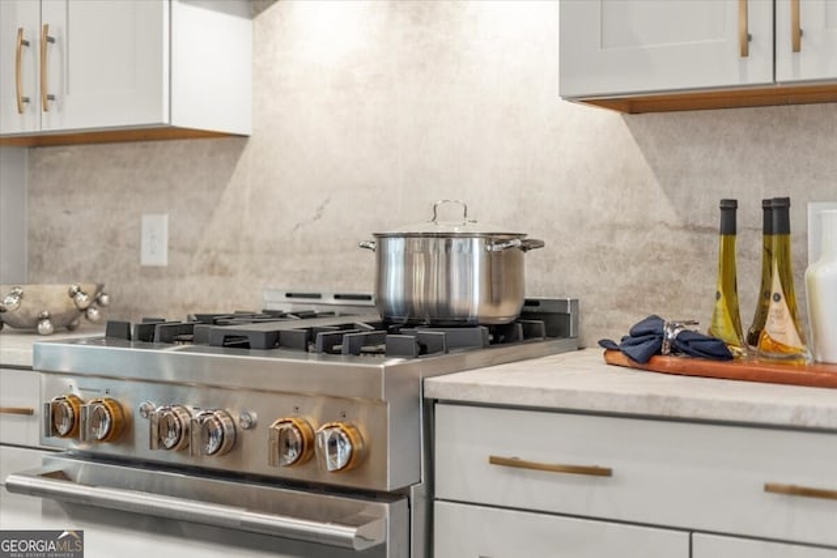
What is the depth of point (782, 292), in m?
1.904
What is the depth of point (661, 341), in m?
1.919
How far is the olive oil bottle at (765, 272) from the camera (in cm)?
194.3
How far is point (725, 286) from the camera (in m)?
2.012
